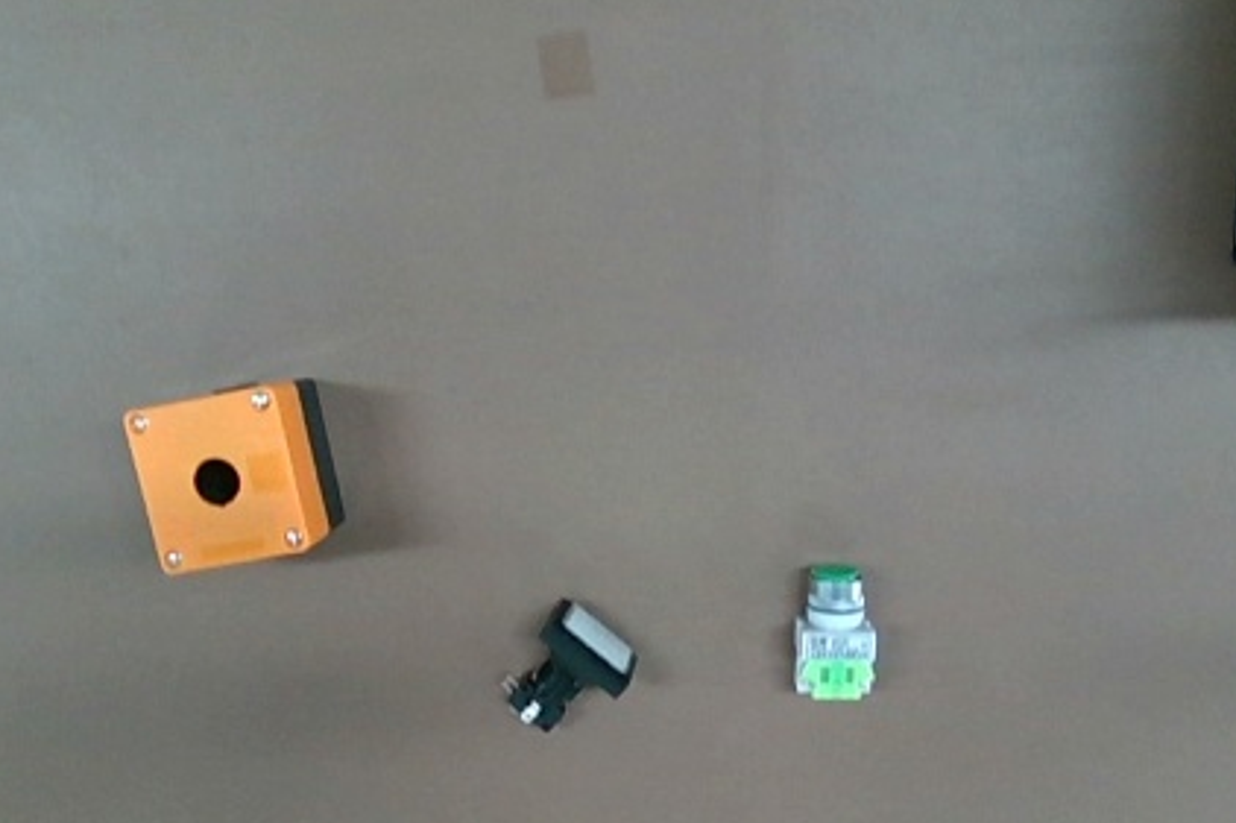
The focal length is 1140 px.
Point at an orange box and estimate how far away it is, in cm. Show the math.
Pixel: (241, 487)
Endpoints: (143, 496), (330, 459)
Apparent size = √((330 − 143)² + (496 − 459)²) = 191 px
Actual size ≈ 8.5 cm
Depth = focal length × actual size ÷ apparent size = 1140 × 8.5 ÷ 191 = 50.7 cm
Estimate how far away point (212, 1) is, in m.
0.533
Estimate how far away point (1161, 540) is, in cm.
57.1
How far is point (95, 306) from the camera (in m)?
0.561
